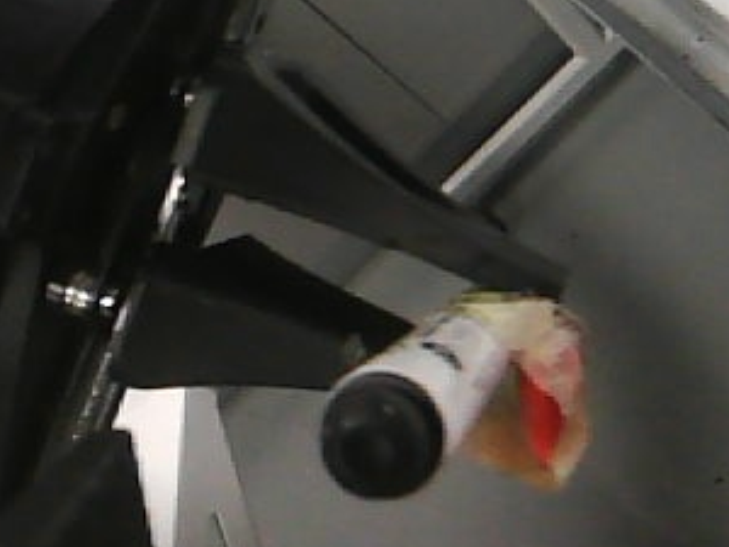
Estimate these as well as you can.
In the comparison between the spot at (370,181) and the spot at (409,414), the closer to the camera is the spot at (409,414).
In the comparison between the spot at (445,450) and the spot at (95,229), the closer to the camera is the spot at (445,450).
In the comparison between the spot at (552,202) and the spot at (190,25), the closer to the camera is the spot at (190,25).
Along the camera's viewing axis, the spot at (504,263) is 203mm out.
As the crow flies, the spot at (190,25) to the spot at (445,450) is 105mm.
